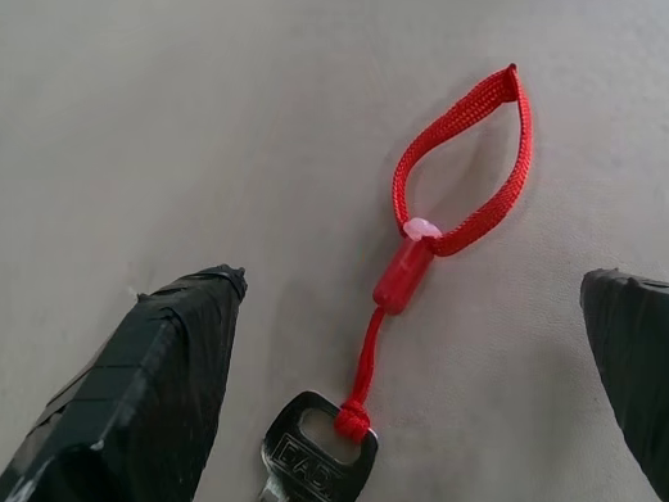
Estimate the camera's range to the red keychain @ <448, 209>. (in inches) Around 5.0 in.
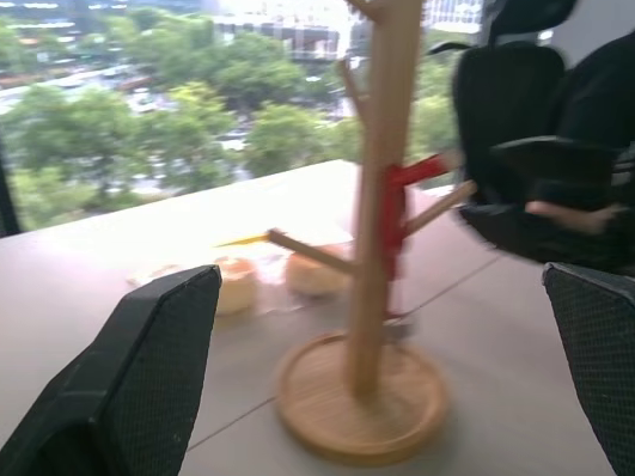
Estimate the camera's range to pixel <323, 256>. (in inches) Around 10.1 in.
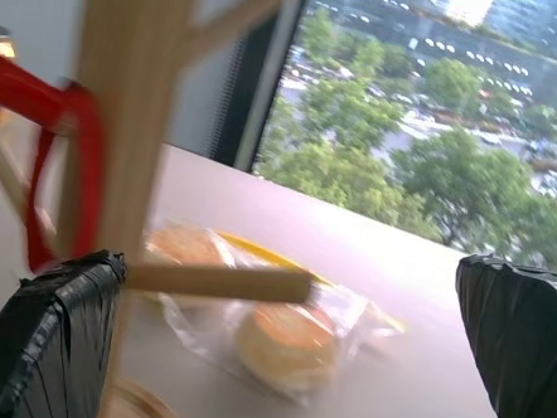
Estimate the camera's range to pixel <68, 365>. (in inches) Around 2.7 in.
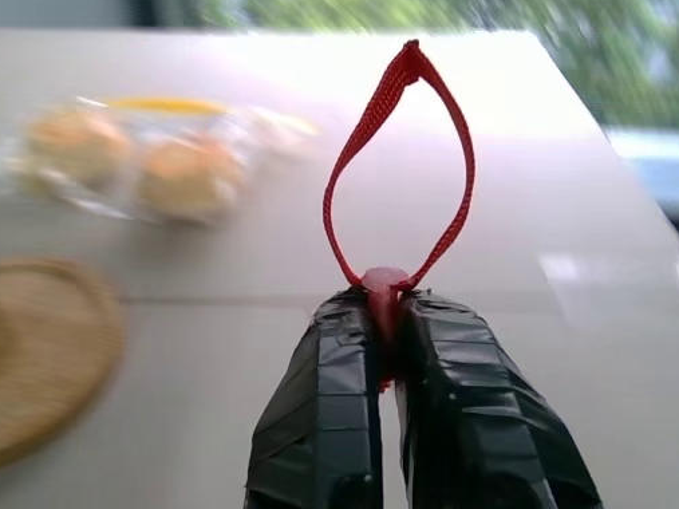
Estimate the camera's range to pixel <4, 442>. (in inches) Around 9.1 in.
